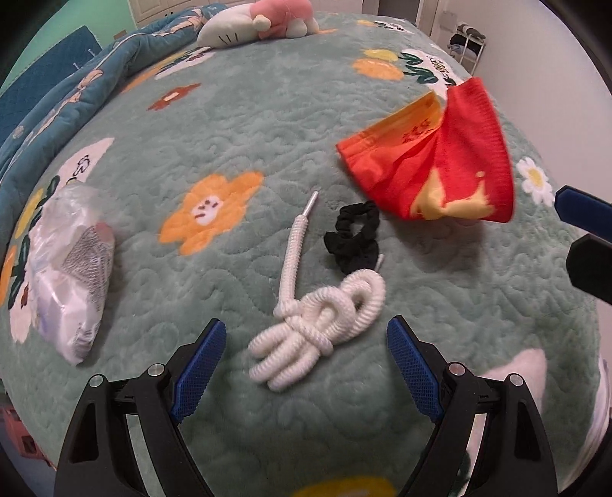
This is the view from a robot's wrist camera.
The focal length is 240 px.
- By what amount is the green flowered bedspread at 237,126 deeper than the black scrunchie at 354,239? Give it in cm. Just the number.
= 6.3
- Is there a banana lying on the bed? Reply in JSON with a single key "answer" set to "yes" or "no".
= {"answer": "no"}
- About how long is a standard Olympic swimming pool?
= An Olympic swimming pool is 50 metres long.
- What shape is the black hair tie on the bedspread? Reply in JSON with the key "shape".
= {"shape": "ring"}
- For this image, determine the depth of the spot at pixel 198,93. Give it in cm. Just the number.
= 24.1
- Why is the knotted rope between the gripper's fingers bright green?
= The knotted rope is actually white, not bright green.
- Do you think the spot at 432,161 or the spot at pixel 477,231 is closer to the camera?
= spot at 432,161
